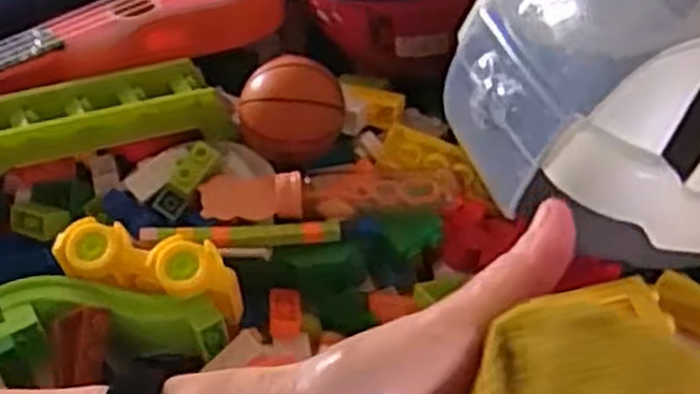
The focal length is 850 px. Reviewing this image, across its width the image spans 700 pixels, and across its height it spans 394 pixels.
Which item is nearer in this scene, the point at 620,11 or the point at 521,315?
the point at 521,315

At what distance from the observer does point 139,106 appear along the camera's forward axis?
0.477 meters

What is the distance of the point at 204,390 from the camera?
28.5 centimetres

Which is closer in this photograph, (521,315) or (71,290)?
(521,315)

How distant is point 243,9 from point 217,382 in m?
0.332

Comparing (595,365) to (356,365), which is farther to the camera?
(356,365)

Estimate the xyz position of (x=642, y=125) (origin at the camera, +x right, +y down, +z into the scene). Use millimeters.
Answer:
(121, -29, 407)

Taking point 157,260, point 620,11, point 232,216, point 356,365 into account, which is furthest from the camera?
point 620,11

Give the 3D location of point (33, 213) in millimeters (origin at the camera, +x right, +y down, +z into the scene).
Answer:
(-182, 8, 471)

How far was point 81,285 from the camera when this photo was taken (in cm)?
42.9

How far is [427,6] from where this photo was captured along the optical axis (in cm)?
52.5

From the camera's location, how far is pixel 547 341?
25.9cm

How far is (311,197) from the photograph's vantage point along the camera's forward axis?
47.4 centimetres

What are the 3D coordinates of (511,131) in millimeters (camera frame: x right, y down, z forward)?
(74, -30, 442)

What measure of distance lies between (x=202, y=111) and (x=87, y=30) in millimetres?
99

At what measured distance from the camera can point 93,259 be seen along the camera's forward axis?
15.58 inches

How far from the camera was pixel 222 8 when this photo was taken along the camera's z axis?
55.6 centimetres

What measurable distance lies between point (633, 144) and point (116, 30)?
0.992 feet

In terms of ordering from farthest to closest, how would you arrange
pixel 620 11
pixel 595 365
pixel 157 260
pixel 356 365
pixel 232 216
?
1. pixel 620 11
2. pixel 232 216
3. pixel 157 260
4. pixel 356 365
5. pixel 595 365

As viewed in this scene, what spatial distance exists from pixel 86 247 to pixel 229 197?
0.315ft

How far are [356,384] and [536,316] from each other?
0.058 metres

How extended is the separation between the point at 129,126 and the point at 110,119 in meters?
0.013

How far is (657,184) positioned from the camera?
407mm
